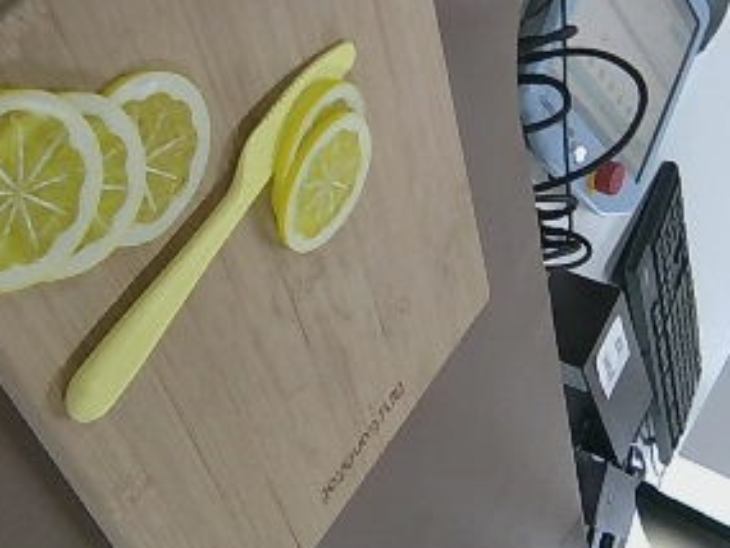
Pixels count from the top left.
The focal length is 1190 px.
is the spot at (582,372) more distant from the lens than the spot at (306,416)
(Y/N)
Y
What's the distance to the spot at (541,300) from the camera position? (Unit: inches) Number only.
29.8
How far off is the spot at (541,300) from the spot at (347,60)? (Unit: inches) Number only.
13.3
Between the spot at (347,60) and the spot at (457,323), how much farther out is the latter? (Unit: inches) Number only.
6.6
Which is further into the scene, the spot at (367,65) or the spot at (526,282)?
spot at (526,282)
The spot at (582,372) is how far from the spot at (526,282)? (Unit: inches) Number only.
11.9
